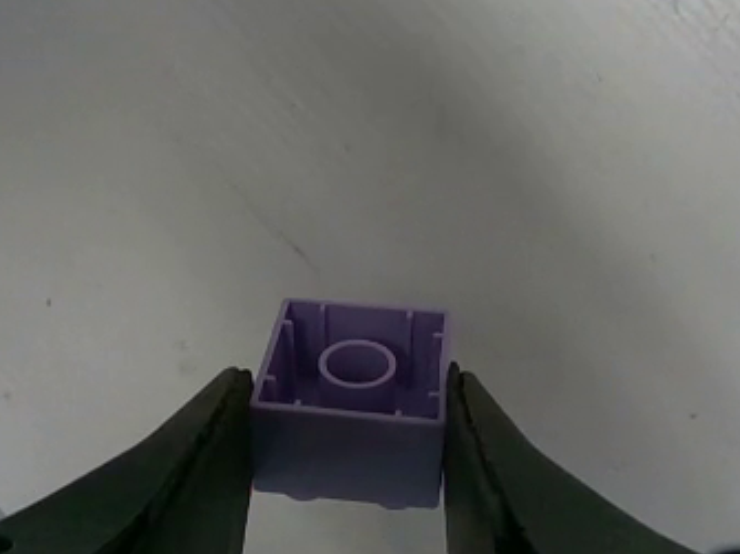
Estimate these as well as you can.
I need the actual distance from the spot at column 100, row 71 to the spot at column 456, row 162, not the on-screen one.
Around 10.5 centimeters.
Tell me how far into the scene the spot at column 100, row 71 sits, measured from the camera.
Around 24.8 centimeters.
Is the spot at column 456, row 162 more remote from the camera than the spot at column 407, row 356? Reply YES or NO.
YES.
